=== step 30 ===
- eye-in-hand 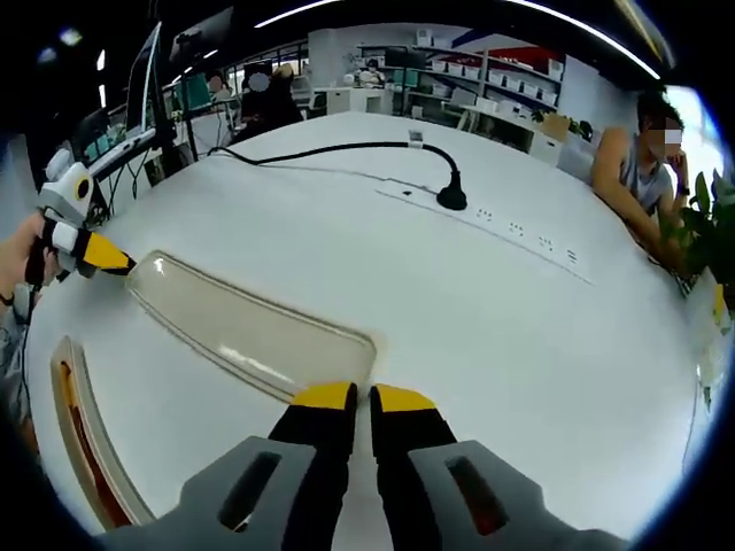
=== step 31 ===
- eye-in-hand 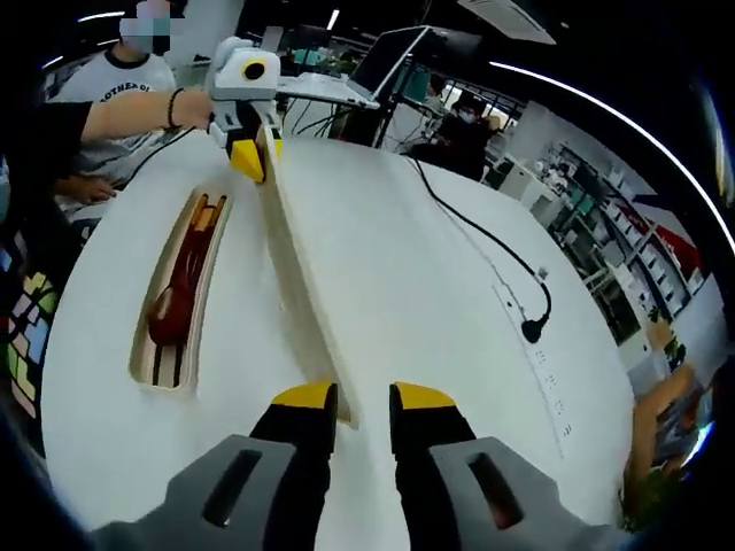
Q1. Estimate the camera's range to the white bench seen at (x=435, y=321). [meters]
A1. 0.248

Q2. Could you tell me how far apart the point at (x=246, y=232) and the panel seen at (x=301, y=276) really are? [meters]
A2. 0.137

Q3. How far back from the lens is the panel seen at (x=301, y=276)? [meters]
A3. 0.150

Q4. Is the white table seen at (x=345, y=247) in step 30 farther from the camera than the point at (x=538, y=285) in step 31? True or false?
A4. false

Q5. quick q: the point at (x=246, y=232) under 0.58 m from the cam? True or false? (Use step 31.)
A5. true

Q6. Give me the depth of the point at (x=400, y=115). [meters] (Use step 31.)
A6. 1.623

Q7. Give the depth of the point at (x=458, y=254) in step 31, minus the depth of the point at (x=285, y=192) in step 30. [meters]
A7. 0.079

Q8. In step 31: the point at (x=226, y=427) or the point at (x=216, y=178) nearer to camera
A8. point at (x=226, y=427)

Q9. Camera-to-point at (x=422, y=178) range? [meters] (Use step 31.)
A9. 0.528

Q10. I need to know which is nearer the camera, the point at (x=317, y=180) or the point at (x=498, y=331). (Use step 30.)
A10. point at (x=498, y=331)

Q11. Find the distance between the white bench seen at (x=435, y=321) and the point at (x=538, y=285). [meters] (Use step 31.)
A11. 0.318

